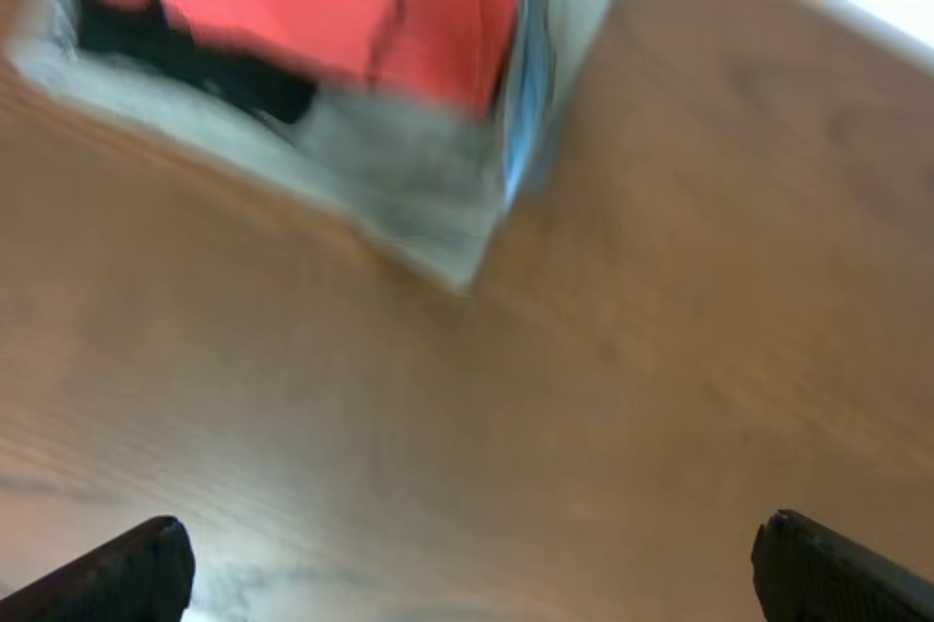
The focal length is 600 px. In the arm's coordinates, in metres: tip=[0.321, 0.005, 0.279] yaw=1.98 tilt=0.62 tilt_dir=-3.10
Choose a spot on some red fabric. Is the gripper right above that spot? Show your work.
Red fabric: at (423, 47)
Going straight down, the gripper lands at: (358, 438)
Offset right in the picture ≈ 0.021 m
Offset up in the picture ≈ 0.204 m
Picture right, in the arm's axes = (cos(yaw), sin(yaw)) = (cos(1.98), sin(1.98)) = (-0.398, 0.917)
Picture up, in the arm's axes = (-sin(yaw), cos(yaw)) = (-0.917, -0.398)
Move = offset right * picture right + offset up * picture up = 0.021 * (-0.398, 0.917) + 0.204 * (-0.917, -0.398) = (-0.195, -0.062) m
New position = tip + move = (0.321, 0.005) + (-0.195, -0.062) = (0.126, -0.057) m
Distance to move = sqrt((-0.195)^2 + (-0.062)^2) = 0.205 m
Lined up (within 0.02 m)? 0.205 >= 0.02, so no
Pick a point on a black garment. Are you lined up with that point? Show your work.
Black garment: at (135, 35)
Going straight down, the gripper lands at: (358, 438)
Offset right in the picture ≈ -0.119 m
Offset up in the picture ≈ 0.201 m
Picture right, in the arm's axes = (cos(yaw), sin(yaw)) = (cos(1.98), sin(1.98)) = (-0.398, 0.917)
Picture up, in the arm's axes = (-sin(yaw), cos(yaw)) = (-0.917, -0.398)
Move = offset right * picture right + offset up * picture up = -0.119 * (-0.398, 0.917) + 0.201 * (-0.917, -0.398) = (-0.137, -0.189) m
New position = tip + move = (0.321, 0.005) + (-0.137, -0.189) = (0.184, -0.184) m
Distance to move = sqrt((-0.137)^2 + (-0.189)^2) = 0.233 m
Lined up (within 0.02 m)? 0.233 >= 0.02, so no
